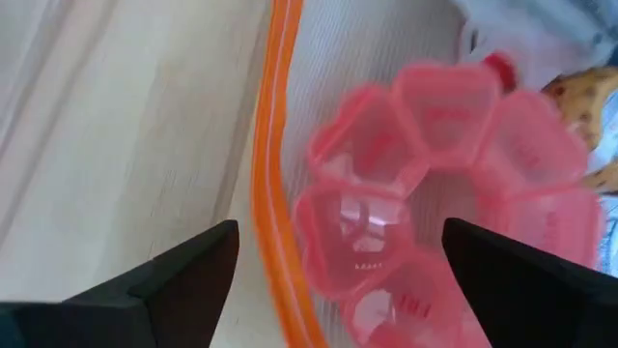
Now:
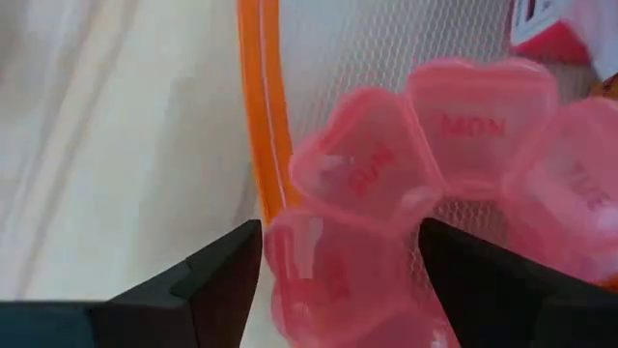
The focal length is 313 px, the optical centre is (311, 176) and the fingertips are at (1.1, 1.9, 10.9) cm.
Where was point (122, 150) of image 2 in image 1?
[102, 132]
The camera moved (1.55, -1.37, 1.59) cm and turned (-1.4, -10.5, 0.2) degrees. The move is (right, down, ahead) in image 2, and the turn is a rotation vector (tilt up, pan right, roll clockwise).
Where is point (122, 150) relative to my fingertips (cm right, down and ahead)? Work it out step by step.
In image 1: (102, 132)
Lens distortion: small
Without the rotation = (102, 132) rotated by (1.4, 10.5, -0.2) degrees = (176, 129)
Shift in x = 176 - 122 = 54 px
Pixels from centre = 176 - 311 = -135 px
Depth = (focal length * move right - pixels from centre * move ahead) / shift = (313 * 1.55 - (-135) * 1.59) / 54 = (485.15 - (-214.65)) / 54 = 699.8 / 54 = 13.0 cm
Right of the camera ~ -8.0 cm
Down from the camera ~ -1.1 cm
From the fingertips = (right, down, depth) - fingertips = (-8.0, -1.1, 13.0) - (1.1, 1.9, 10.9) = (-9.1, -3.0, 2.1) cm
Between the fingers? no
